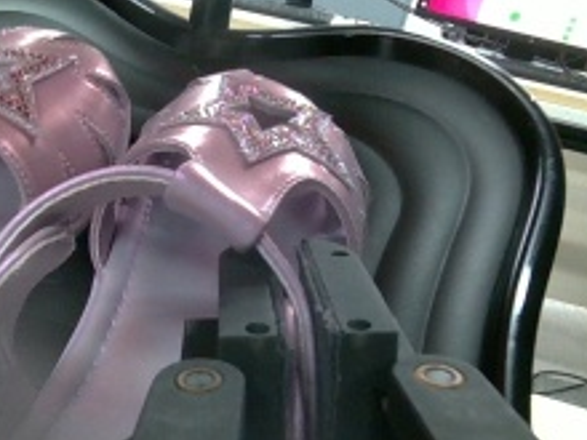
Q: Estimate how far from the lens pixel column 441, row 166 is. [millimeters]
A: 217 millimeters.
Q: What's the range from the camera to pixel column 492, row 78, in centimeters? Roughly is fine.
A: 24 centimeters.
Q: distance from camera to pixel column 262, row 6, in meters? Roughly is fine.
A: 1.55 meters.
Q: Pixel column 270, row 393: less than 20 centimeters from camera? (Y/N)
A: Y.
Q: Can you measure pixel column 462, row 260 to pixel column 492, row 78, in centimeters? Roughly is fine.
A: 8 centimeters.
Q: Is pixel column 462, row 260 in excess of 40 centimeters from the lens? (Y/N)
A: N.
